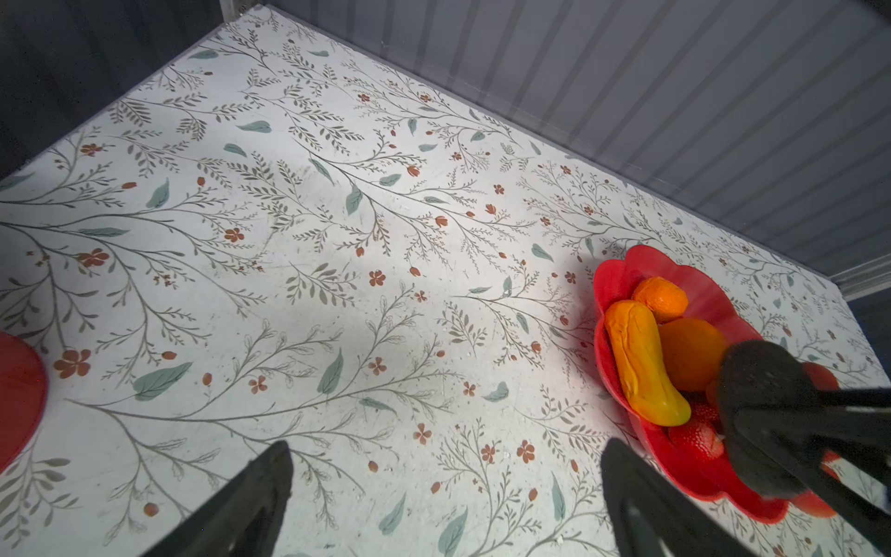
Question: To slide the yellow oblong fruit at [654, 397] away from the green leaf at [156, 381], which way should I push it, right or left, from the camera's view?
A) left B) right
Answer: B

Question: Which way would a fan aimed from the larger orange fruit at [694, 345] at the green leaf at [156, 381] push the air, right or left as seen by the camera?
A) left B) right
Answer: A

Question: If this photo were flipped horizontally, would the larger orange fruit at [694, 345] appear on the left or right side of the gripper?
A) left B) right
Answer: A

